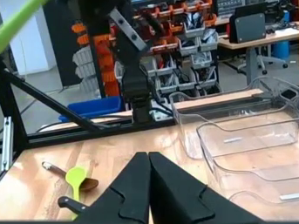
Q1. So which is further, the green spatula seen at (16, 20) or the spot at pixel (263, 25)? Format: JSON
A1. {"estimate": "spot at pixel (263, 25)"}

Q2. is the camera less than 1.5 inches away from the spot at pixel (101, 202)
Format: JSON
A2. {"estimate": false}

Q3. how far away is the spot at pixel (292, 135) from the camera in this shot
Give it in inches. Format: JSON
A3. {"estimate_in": 25.0}

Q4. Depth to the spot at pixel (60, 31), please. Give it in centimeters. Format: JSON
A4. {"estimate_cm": 432.4}

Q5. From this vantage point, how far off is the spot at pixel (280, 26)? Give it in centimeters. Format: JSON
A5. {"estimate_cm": 250.3}

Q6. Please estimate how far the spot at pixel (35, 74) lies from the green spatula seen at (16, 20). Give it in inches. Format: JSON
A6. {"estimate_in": 219.7}

